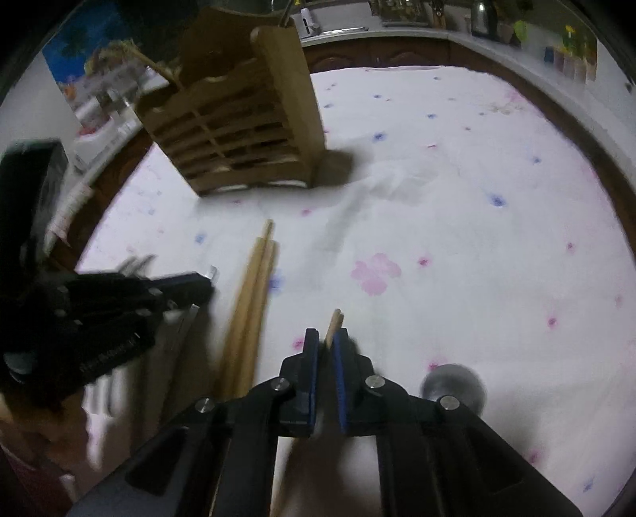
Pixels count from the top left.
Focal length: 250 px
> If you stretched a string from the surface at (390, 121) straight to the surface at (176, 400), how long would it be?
Around 293 mm.
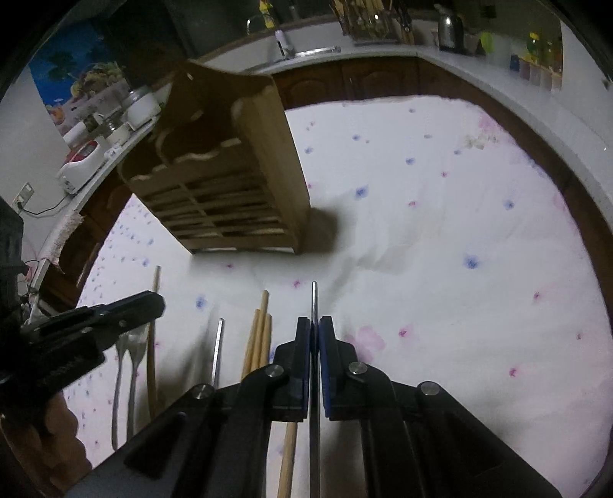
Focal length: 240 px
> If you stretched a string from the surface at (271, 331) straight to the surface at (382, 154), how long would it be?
Around 218 mm.
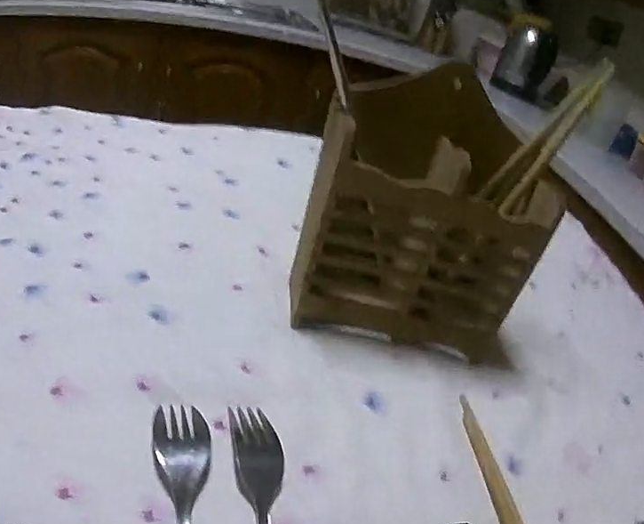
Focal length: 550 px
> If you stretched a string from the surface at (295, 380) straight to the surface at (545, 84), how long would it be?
Around 1562 mm.
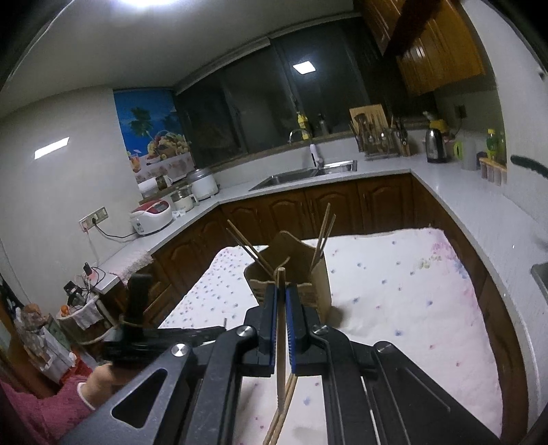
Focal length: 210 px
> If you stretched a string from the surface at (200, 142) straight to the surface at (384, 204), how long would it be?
Around 2043 mm.
